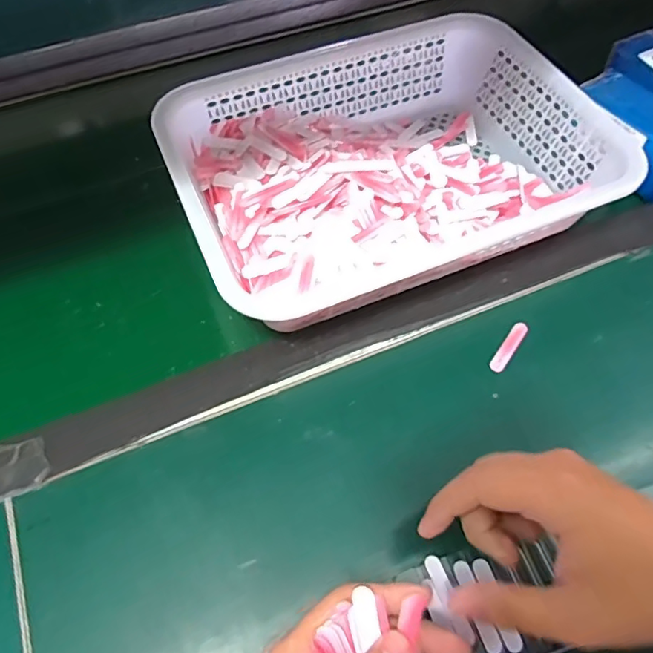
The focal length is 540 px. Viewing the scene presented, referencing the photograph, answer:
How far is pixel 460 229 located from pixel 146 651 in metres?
0.374

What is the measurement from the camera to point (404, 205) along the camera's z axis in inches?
17.27

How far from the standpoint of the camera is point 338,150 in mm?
484

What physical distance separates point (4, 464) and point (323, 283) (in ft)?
0.867

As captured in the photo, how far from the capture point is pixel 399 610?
28.6 centimetres

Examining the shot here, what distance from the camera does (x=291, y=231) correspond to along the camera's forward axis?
428mm

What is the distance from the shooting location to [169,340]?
1.446 ft

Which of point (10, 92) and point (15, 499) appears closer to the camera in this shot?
point (15, 499)

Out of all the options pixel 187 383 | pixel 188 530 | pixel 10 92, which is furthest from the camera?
pixel 10 92

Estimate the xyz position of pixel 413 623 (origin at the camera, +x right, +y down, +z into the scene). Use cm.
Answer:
(4.5, 15.4, 28.4)

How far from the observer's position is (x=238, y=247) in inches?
16.86

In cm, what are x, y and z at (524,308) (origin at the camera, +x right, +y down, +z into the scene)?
(16.3, -1.6, 44.8)

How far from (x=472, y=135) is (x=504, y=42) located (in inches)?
3.50

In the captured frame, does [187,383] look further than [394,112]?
No

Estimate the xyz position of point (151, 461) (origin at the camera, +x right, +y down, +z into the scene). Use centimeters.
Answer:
(-12.3, 9.4, 37.5)

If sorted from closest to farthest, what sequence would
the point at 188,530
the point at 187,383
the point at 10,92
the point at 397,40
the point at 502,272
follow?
the point at 188,530 < the point at 187,383 < the point at 502,272 < the point at 397,40 < the point at 10,92

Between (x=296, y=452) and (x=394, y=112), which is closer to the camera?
(x=296, y=452)

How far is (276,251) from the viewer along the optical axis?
427 millimetres

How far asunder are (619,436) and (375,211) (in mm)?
251

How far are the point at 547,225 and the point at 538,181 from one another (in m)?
0.078

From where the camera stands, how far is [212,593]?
1.109 feet

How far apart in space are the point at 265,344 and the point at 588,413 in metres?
0.254

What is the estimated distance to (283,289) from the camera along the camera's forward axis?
415 millimetres
